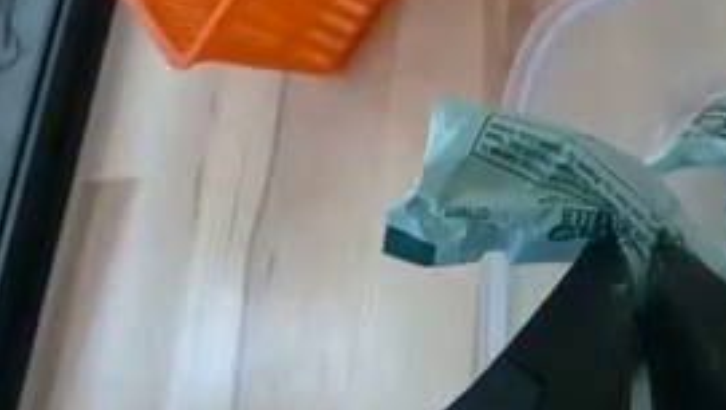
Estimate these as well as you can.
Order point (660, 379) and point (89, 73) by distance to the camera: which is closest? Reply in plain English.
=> The nearer one is point (660, 379).
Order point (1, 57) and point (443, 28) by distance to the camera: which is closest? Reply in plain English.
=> The nearer one is point (443, 28).
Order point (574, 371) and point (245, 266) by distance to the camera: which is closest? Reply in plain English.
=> The nearer one is point (574, 371).
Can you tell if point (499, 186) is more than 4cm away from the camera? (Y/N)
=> Y
